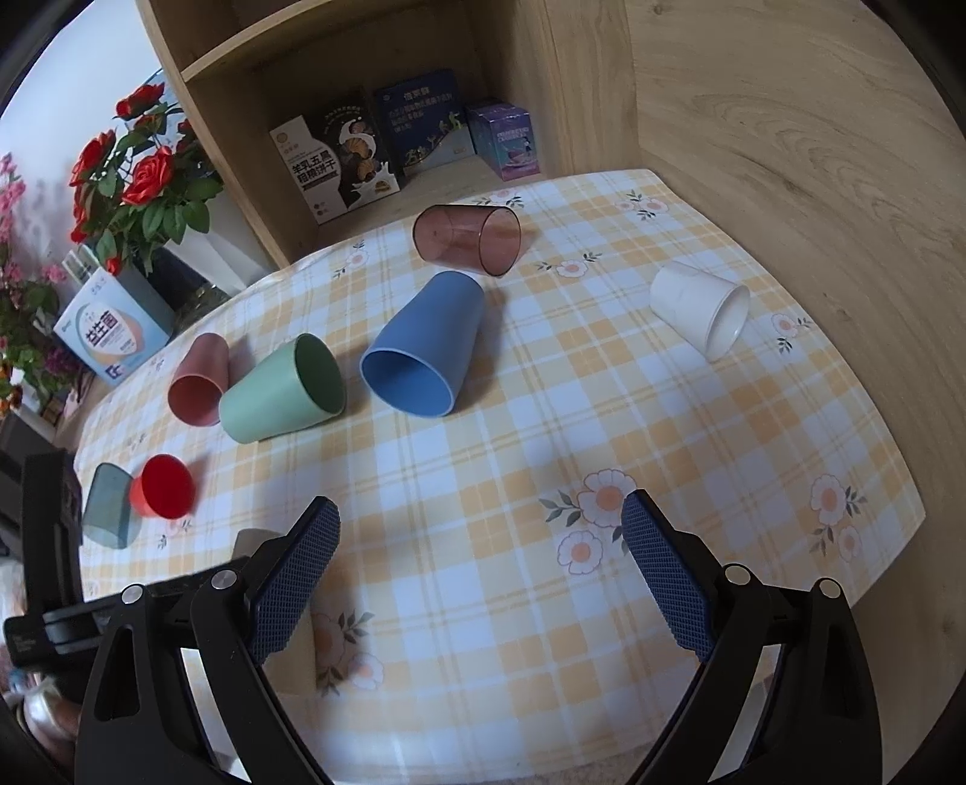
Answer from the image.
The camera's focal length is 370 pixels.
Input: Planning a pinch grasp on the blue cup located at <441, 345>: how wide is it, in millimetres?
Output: 62 millimeters
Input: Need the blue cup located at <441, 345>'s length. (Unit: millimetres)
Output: 117 millimeters
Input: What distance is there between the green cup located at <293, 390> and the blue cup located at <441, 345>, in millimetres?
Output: 114 millimeters
